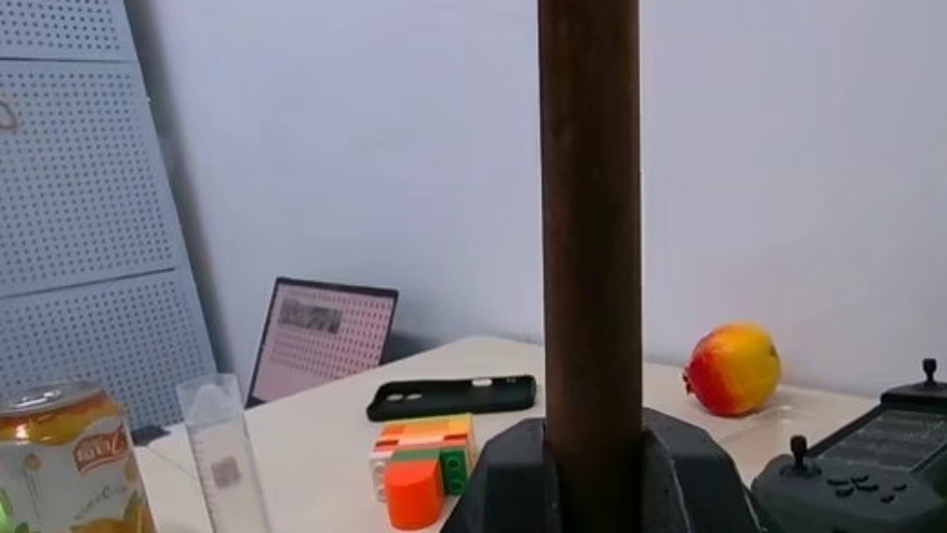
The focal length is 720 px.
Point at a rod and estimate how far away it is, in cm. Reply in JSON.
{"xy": [589, 55], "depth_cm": 7.7}
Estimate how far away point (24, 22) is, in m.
1.055
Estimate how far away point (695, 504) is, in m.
0.070
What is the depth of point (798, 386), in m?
0.587
